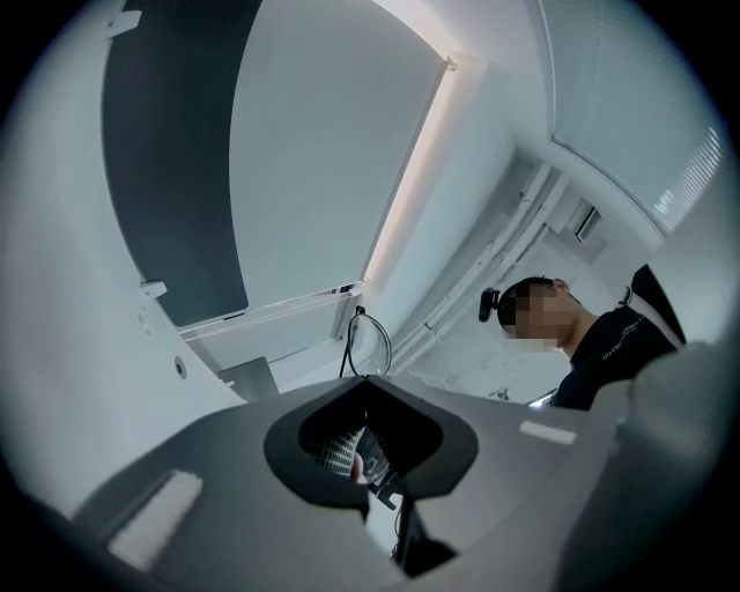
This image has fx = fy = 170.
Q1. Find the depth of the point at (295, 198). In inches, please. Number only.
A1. 21.4

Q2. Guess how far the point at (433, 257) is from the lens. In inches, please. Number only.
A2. 52.9

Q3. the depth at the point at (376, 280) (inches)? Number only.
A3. 47.1

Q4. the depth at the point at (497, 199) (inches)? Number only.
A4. 54.7

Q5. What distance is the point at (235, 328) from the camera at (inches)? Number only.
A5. 33.1

